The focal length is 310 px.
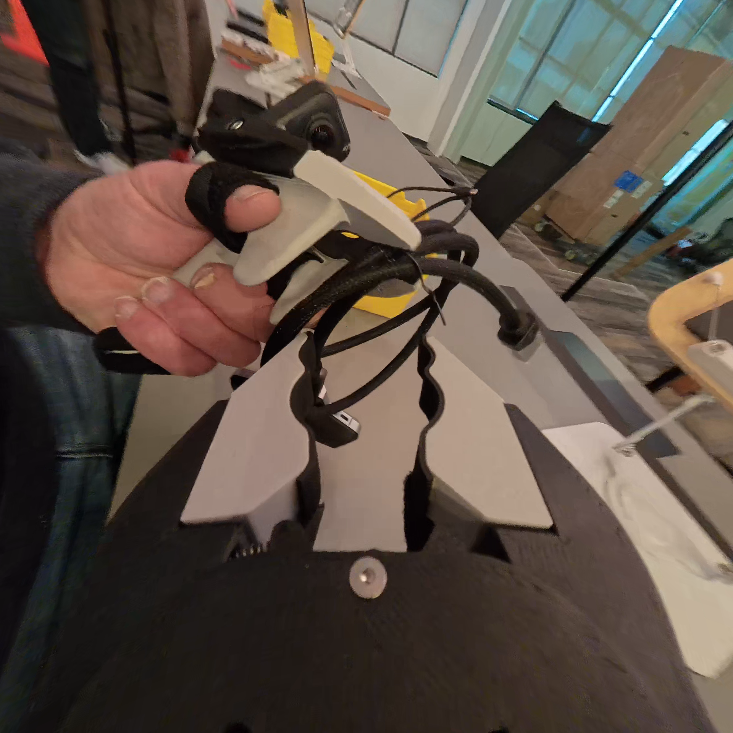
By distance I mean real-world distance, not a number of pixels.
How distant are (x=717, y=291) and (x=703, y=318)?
0.036 m

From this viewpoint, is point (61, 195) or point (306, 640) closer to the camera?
point (306, 640)

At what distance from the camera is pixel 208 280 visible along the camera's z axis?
0.140 metres

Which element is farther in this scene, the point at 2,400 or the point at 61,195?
the point at 2,400

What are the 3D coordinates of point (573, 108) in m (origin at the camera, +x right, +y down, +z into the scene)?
(3.122, -3.894, 4.644)

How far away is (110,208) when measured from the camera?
139mm

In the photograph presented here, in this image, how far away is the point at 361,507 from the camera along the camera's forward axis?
0.255 m

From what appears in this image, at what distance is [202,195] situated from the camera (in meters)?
0.116

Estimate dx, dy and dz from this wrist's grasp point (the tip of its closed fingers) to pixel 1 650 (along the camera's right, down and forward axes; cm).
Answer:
(-19.9, 16.9, 1.5)

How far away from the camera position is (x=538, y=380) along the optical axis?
0.463 meters

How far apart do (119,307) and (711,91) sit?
423.2cm

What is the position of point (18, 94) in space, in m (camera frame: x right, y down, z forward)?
(-2.063, -1.611, 1.821)

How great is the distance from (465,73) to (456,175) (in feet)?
4.170

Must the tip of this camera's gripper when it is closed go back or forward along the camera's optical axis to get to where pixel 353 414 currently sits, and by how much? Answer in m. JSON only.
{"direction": "forward", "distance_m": 0.159}

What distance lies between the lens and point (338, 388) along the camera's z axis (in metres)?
0.327

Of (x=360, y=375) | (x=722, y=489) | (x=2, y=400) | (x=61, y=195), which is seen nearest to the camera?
(x=61, y=195)

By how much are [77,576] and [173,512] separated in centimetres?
22.9

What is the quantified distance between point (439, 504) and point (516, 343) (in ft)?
0.391

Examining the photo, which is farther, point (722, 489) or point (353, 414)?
point (722, 489)

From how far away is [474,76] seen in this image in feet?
13.024

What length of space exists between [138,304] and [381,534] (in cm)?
22.5

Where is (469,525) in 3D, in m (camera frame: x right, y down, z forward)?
(0.022, 0.033, 0.065)

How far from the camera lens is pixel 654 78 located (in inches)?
105.78

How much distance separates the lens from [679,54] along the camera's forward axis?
252.7 centimetres

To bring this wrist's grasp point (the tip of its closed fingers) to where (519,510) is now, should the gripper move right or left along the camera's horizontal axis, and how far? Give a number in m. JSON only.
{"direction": "right", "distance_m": 0.031}

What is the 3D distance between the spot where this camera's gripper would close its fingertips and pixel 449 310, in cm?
39.2

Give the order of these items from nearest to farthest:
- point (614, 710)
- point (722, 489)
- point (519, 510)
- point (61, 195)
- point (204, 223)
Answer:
point (614, 710), point (519, 510), point (204, 223), point (61, 195), point (722, 489)
